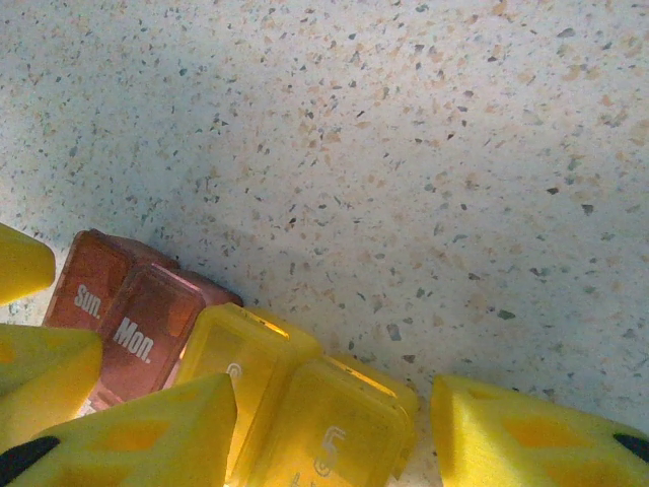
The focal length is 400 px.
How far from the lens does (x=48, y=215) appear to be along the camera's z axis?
0.17 meters

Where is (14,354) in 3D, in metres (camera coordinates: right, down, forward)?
(-0.064, 0.022, 0.081)

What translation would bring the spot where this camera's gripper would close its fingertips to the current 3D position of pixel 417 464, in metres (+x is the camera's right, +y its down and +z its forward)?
(0.022, 0.021, 0.007)

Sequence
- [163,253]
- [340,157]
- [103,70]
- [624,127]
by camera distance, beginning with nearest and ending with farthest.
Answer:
[624,127] < [340,157] < [163,253] < [103,70]

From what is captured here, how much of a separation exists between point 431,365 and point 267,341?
4.3 cm

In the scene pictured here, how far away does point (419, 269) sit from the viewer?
10.6 centimetres

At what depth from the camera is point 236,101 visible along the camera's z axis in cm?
13.7

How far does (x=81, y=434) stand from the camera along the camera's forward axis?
0.212ft

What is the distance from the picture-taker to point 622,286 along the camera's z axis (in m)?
0.09

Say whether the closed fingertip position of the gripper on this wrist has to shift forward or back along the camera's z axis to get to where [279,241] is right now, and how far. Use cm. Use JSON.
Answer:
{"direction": "forward", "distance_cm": 3.1}

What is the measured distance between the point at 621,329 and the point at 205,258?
0.384 ft

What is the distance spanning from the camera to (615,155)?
0.300ft

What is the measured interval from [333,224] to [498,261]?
46 mm

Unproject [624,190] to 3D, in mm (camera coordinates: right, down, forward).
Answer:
(68, -13, 90)

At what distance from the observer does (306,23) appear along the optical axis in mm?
129

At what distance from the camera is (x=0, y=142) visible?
191mm

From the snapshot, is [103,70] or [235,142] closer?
[235,142]

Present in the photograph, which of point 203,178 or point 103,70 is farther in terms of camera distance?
point 103,70

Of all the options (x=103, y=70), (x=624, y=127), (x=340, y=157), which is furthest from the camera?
(x=103, y=70)

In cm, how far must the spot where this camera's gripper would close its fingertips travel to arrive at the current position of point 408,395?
1.9

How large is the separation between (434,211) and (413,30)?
5.4 centimetres

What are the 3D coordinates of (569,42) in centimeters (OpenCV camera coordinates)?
(6.1, -5.1, 9.8)

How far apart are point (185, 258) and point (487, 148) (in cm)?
10.2

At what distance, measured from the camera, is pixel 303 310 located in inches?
4.63

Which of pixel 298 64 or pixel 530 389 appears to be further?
pixel 298 64

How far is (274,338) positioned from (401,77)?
81 mm

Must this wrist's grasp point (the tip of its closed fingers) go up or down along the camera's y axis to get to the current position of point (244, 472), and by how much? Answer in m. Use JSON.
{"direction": "down", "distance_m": 0.018}
